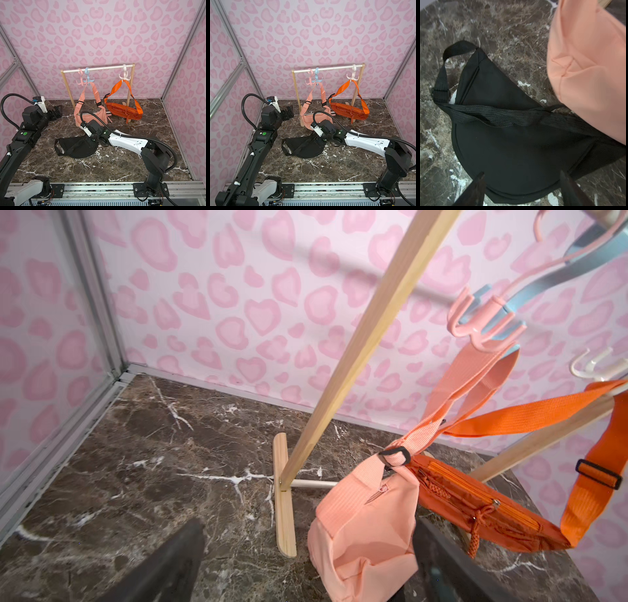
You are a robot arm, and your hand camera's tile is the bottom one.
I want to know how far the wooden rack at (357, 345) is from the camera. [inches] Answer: 8.1in
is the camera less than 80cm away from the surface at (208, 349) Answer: yes
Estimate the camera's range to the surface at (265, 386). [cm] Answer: 57.2cm
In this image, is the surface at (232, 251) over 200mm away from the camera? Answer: yes
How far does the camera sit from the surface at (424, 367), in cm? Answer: 54.5cm
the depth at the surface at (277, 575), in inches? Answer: 13.2in
